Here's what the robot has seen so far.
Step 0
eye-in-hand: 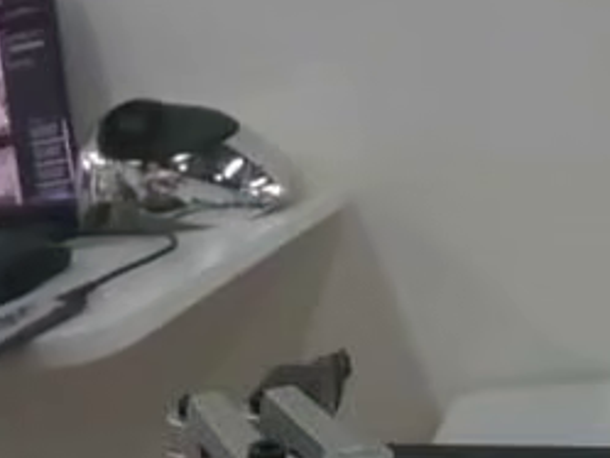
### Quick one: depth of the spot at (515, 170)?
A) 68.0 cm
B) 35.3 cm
A) 68.0 cm

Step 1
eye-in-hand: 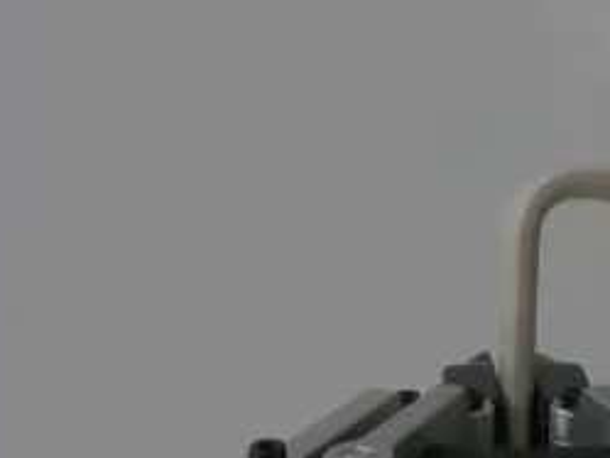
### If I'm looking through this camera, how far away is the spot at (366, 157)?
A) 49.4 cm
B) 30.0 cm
A) 49.4 cm

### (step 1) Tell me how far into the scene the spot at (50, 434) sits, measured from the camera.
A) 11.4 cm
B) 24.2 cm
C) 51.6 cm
C) 51.6 cm

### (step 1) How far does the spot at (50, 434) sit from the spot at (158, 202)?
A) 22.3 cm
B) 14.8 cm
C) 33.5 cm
B) 14.8 cm

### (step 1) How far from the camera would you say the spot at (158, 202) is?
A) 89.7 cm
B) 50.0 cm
B) 50.0 cm

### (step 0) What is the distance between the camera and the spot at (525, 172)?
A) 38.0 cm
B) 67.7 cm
B) 67.7 cm

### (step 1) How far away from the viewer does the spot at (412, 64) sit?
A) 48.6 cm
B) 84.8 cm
A) 48.6 cm

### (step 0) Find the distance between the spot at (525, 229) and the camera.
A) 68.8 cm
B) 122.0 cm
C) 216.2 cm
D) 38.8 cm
A) 68.8 cm

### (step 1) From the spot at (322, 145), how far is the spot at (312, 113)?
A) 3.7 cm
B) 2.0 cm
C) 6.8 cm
B) 2.0 cm

